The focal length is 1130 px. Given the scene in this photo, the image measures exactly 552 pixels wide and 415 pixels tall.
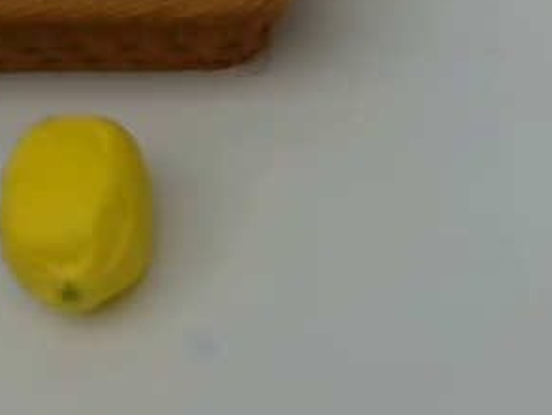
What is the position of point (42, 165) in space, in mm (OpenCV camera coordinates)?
(-90, -16, 437)

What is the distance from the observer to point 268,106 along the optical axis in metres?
0.519

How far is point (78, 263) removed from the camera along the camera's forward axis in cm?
42.0

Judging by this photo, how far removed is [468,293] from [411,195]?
54 mm

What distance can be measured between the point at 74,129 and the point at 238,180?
3.09 inches

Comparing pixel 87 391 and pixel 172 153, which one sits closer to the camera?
pixel 87 391

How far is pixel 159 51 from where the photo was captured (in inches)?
20.55

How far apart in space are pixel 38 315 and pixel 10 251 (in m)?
0.039

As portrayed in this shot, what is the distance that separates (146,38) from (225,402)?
0.178m

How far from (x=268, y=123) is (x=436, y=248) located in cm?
10.1

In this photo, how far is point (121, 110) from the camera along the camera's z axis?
0.523 m

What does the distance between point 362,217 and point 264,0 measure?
0.331 ft

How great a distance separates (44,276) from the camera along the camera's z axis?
1.384 ft

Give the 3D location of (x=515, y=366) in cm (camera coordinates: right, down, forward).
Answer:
(8.9, 5.9, 42.5)

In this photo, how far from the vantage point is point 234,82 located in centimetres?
53.0

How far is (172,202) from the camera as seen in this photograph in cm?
48.6

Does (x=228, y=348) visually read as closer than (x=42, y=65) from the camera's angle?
Yes

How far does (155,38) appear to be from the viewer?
512 mm

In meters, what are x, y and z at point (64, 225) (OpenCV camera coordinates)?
(-0.078, 0.007, 0.420)

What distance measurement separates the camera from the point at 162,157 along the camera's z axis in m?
0.503

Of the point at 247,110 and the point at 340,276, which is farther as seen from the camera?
the point at 247,110
